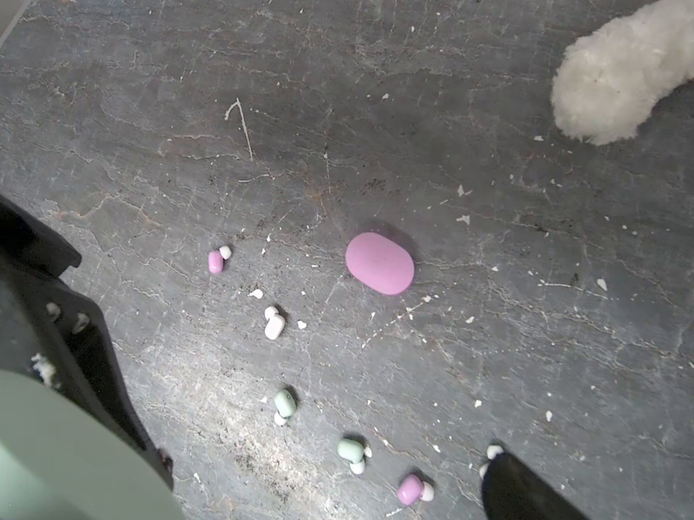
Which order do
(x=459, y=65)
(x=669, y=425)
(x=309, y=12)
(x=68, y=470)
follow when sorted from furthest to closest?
1. (x=309, y=12)
2. (x=459, y=65)
3. (x=669, y=425)
4. (x=68, y=470)

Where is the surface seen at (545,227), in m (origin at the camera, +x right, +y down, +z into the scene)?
(0.162, -0.026, 0.353)

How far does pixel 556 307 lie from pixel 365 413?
175 millimetres

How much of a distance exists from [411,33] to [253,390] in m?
0.35

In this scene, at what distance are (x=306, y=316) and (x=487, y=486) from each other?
0.27 metres

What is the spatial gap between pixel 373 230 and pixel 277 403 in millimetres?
167

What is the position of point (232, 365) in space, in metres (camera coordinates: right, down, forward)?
(-0.111, 0.092, 0.365)

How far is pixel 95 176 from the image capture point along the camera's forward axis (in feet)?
1.35

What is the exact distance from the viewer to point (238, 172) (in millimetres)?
392

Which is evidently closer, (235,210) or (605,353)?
(605,353)

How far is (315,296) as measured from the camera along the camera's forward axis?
366 millimetres

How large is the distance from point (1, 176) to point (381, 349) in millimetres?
486

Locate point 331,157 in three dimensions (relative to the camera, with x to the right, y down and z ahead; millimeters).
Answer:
(-18, -93, 383)

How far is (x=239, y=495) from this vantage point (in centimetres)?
34.9

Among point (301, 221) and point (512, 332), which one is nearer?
point (512, 332)

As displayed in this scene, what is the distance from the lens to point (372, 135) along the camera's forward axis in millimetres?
381

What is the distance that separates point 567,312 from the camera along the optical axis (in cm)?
34.2

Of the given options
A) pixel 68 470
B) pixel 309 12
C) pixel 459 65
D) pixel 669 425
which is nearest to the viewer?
pixel 68 470

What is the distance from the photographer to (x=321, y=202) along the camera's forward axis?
0.38 meters

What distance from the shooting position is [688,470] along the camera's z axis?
320mm

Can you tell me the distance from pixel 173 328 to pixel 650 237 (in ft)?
1.37

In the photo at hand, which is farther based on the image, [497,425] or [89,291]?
[89,291]

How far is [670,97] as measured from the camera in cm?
35.5
